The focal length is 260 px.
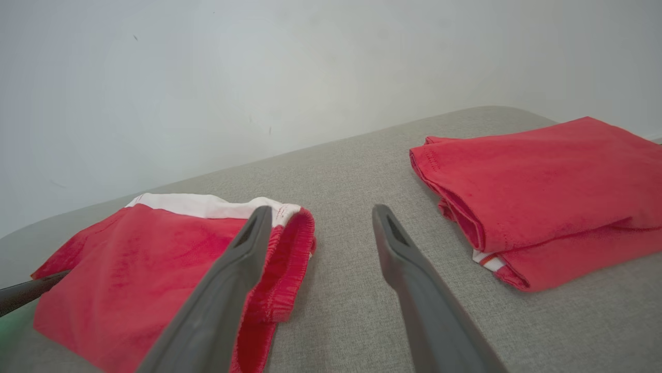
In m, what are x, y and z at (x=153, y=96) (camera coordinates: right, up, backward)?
(-0.350, 0.177, -0.497)

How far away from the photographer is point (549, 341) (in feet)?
0.418

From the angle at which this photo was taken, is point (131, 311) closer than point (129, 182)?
Yes

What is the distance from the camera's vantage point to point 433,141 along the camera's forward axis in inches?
10.88

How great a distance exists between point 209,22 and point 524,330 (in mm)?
575

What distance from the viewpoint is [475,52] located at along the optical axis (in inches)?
19.00

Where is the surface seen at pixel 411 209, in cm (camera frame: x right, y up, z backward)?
(7.3, -2.2, -22.4)

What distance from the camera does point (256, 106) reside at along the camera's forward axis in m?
0.519

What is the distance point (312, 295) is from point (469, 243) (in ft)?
0.395

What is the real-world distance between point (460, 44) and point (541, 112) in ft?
0.836

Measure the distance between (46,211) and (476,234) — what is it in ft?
3.120

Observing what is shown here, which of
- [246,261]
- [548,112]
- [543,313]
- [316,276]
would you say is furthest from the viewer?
[548,112]

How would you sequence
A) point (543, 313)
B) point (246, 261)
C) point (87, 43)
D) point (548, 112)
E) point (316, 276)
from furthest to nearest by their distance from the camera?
point (548, 112), point (87, 43), point (316, 276), point (543, 313), point (246, 261)

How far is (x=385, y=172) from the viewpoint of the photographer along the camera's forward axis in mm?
280

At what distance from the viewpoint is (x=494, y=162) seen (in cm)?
20.9

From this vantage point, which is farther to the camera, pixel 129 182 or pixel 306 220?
pixel 129 182

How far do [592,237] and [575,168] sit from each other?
57mm

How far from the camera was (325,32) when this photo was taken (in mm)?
457

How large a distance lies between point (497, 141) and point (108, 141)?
71.0cm

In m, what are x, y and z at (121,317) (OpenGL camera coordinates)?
(-0.136, -0.087, -0.160)

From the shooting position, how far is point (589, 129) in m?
0.218

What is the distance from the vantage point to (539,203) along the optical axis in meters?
0.164

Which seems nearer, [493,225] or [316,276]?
[493,225]
